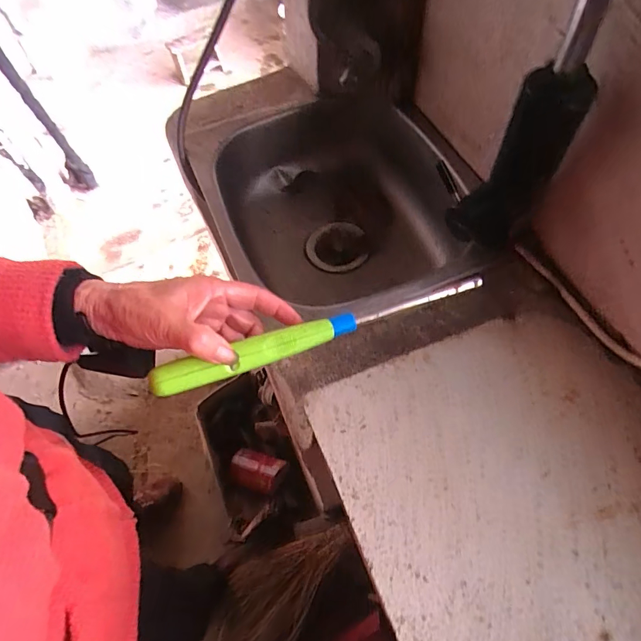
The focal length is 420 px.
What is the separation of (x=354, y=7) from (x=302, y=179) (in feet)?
0.881

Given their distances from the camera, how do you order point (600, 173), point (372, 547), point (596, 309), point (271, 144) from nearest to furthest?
point (372, 547) < point (600, 173) < point (596, 309) < point (271, 144)

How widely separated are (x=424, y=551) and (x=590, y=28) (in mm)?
447

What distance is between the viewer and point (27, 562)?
205 mm

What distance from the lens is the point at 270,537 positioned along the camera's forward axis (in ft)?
3.369

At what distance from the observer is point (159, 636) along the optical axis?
0.896m

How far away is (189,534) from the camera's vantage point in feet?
3.507

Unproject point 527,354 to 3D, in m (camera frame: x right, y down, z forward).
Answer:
(0.226, 0.039, 0.471)

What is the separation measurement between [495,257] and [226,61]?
7.207ft

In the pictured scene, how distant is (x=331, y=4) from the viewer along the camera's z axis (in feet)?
1.809

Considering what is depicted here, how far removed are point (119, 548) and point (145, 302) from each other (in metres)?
0.257

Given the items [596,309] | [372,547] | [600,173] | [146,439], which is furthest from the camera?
[146,439]

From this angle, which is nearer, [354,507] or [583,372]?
[354,507]

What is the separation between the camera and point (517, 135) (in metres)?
0.419

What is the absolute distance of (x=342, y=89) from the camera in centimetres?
65.7

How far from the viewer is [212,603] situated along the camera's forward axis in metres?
0.916

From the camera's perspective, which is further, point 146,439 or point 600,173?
point 146,439

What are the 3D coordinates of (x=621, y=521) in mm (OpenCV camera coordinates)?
(272, 183, 385)

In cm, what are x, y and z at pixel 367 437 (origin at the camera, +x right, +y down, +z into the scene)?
(4.7, 12.0, 42.6)

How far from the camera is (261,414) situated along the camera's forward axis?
1112mm

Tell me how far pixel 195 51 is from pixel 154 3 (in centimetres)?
38.0

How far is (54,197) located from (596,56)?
188.7 centimetres

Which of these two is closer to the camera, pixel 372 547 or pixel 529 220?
pixel 372 547
